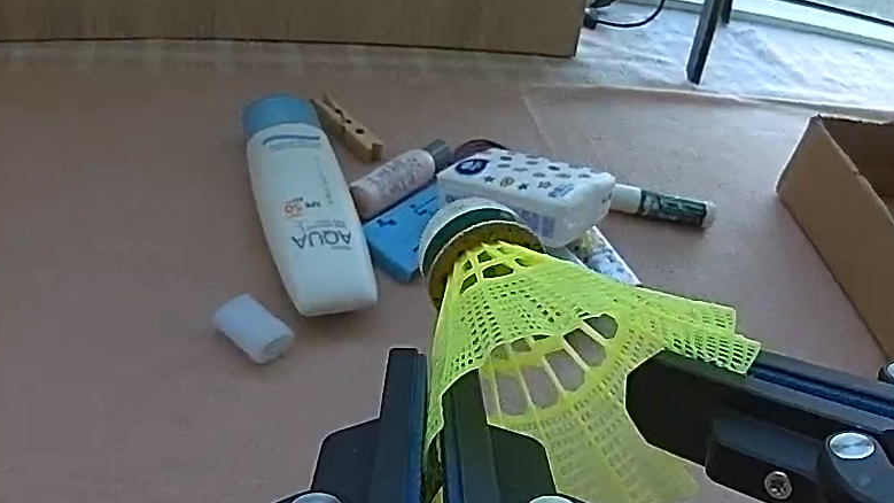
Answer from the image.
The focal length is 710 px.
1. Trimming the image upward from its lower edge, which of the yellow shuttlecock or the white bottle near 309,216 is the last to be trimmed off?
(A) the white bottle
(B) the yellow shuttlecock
A
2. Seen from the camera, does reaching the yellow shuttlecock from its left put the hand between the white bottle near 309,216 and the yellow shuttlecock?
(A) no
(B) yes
B
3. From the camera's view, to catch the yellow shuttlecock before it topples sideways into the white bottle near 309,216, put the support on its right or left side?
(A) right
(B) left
B
